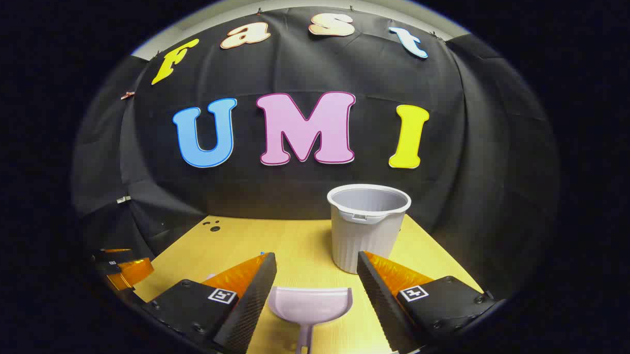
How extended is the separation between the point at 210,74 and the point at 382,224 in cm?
88.4

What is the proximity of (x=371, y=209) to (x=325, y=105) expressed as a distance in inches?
18.02

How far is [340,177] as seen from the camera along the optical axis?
26.39 inches

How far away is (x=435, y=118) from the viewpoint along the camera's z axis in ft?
1.92

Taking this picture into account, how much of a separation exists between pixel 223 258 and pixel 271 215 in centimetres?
33.3

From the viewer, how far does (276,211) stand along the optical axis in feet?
2.38

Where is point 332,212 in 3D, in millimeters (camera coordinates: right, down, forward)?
(45, 104, 414)

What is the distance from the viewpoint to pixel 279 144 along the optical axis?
61.6 centimetres

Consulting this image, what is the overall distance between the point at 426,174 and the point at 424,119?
11.79 inches

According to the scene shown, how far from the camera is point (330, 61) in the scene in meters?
0.51

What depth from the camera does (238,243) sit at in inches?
21.69

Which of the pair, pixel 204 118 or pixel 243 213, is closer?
pixel 204 118

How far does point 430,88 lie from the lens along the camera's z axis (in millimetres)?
536

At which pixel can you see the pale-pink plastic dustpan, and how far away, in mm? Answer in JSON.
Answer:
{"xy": [311, 307], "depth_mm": 276}

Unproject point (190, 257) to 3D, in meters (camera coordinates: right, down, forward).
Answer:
(-0.462, 0.330, 0.407)

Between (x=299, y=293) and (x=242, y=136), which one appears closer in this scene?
(x=299, y=293)

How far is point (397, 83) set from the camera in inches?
21.16
